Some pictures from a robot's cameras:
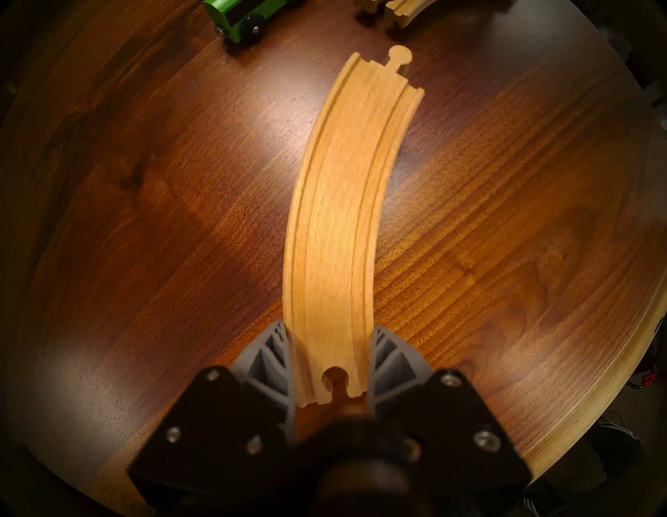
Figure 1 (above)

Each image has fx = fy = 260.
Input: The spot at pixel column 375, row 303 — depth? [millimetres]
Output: Maybe 152 mm.
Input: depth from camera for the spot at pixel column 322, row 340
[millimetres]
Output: 114 mm from the camera.
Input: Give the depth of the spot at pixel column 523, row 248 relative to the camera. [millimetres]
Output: Estimated at 148 mm.
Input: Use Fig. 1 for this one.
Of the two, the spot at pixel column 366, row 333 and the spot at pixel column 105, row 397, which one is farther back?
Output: The spot at pixel column 105, row 397, I'd say.
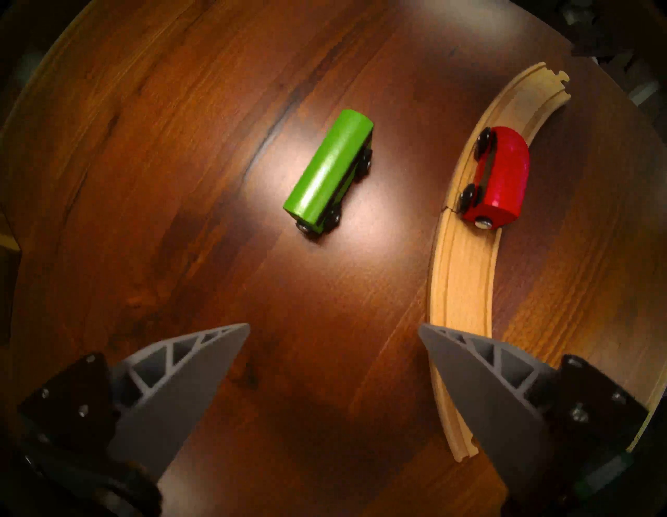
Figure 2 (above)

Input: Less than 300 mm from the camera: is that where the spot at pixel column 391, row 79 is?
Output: yep
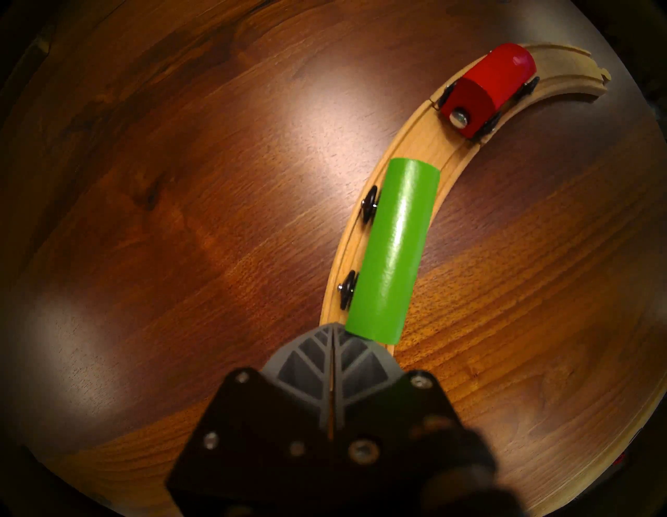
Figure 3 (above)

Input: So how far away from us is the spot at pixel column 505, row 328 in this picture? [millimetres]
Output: It's about 136 mm away.
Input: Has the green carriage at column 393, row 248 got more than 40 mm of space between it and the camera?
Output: yep
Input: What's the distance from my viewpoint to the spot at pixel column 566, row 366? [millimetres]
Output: Looks like 133 mm.
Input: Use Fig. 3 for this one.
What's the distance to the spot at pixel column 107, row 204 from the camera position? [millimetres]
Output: The spot at pixel column 107, row 204 sits about 150 mm away.
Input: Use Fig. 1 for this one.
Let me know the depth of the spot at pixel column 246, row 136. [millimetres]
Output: Close to 151 mm.
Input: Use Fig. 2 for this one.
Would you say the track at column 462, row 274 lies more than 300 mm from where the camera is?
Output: nope
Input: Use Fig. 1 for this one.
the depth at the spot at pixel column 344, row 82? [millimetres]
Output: Depth: 107 mm.
